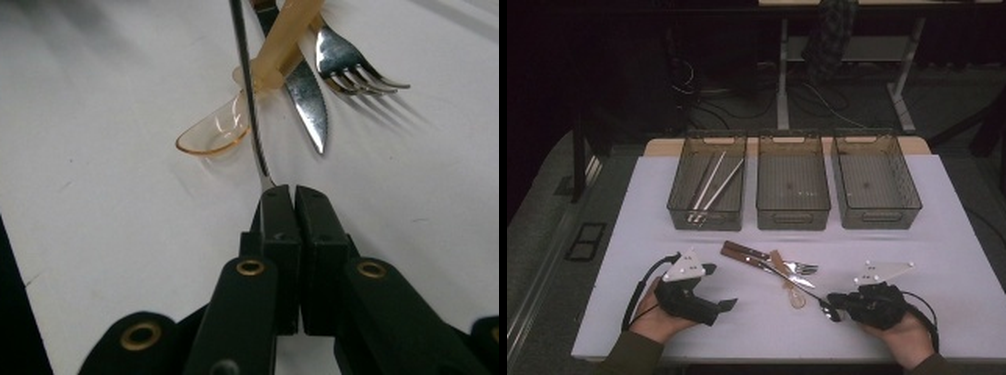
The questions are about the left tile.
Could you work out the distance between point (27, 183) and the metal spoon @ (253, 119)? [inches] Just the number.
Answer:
4.5
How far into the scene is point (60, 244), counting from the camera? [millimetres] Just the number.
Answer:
146
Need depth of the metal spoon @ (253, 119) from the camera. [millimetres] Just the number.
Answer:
153
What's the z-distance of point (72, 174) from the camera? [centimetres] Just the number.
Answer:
16.5
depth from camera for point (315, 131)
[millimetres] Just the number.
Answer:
150
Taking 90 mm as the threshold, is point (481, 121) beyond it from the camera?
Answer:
yes
